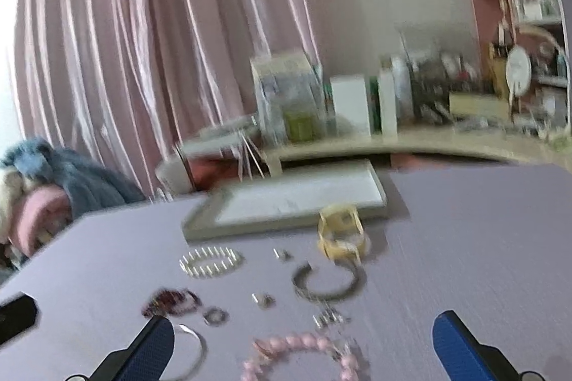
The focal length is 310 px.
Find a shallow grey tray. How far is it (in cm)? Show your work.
Pixel: (292, 200)
Endpoints: (191, 213), (382, 187)
Size in the image = √((382 - 191)² + (213 - 187)²) = 193 px
Actual size ≈ 31.4 cm
Distance from the camera = focal length × actual size / size in the image = 310 × 31.4 / 193 = 50.4 cm
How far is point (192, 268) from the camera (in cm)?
37.8
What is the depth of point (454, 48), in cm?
100.8
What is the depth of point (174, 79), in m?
1.10
